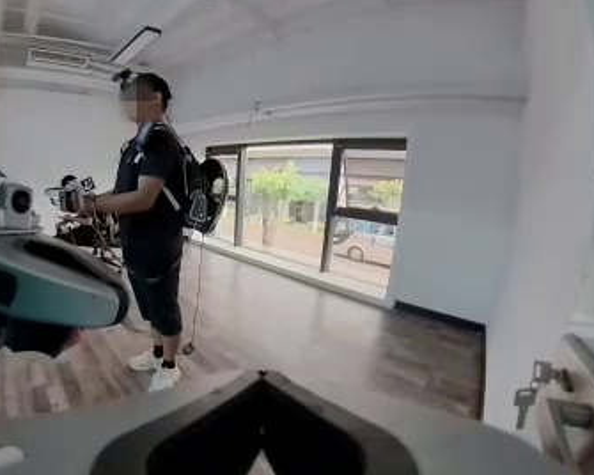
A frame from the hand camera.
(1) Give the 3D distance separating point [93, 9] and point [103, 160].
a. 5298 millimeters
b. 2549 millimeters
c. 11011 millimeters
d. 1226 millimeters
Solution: b
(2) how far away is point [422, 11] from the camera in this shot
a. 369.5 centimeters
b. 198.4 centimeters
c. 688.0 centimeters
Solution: b
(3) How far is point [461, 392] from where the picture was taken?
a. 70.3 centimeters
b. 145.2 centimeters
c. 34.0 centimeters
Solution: b
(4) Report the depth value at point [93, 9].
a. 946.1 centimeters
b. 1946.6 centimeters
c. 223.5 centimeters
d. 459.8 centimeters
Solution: c
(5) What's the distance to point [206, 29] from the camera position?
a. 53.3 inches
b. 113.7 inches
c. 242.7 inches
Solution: b
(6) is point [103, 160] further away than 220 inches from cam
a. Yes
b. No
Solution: b
